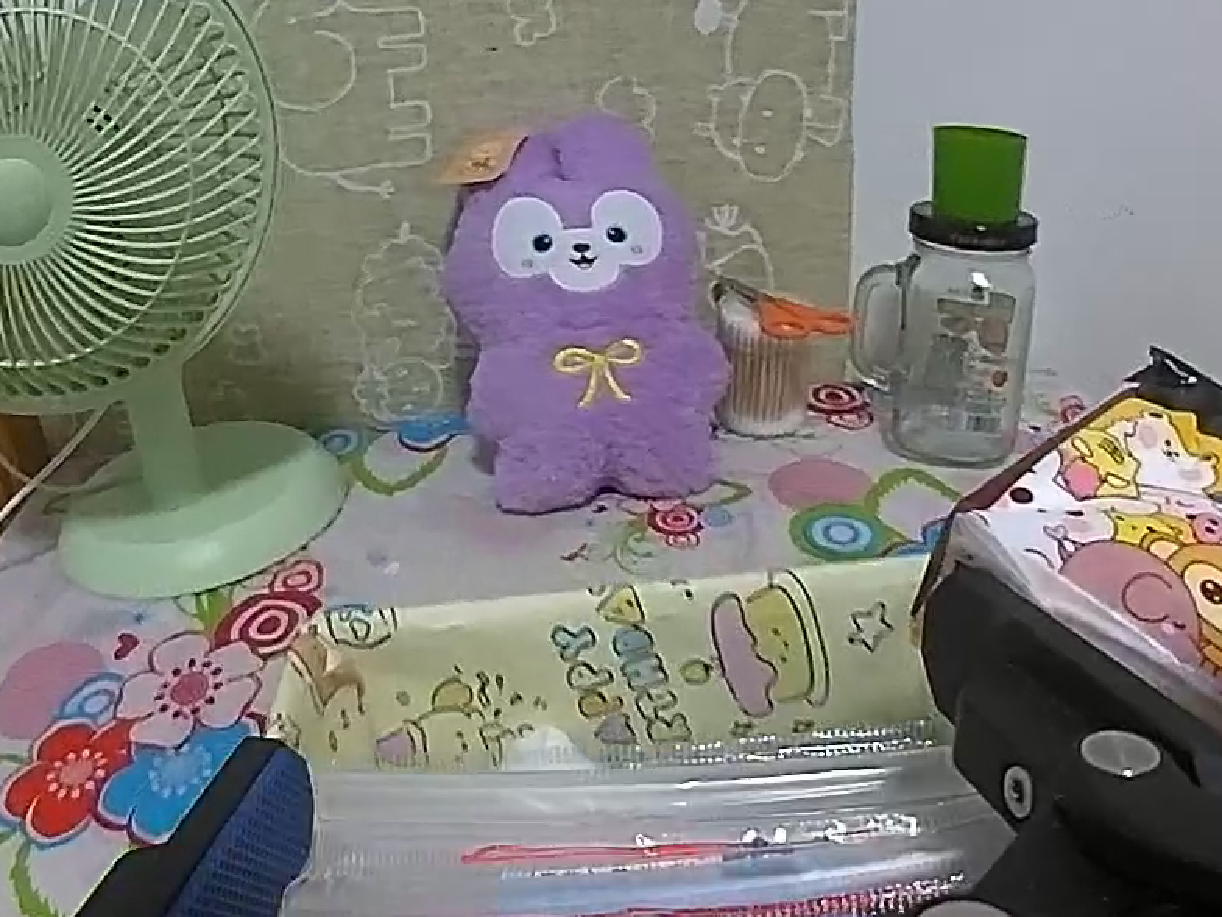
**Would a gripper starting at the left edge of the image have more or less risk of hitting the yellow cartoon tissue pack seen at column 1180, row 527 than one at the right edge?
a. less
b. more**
a

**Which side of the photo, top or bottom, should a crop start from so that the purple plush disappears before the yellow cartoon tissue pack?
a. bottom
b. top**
b

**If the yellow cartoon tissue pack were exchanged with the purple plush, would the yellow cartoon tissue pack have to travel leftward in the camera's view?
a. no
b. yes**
b

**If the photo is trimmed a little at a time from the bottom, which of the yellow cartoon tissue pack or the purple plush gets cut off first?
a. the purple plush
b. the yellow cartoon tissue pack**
b

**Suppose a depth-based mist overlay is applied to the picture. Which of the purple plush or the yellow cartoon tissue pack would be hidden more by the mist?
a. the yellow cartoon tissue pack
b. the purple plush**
b

